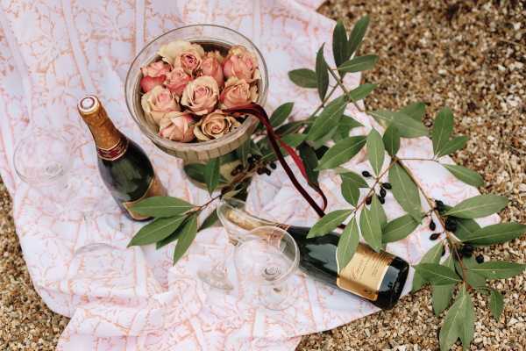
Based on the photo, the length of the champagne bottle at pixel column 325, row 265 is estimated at 0.31 meters.
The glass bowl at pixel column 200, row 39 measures 0.20 meters across.
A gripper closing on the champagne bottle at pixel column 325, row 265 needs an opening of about 0.08 meters.
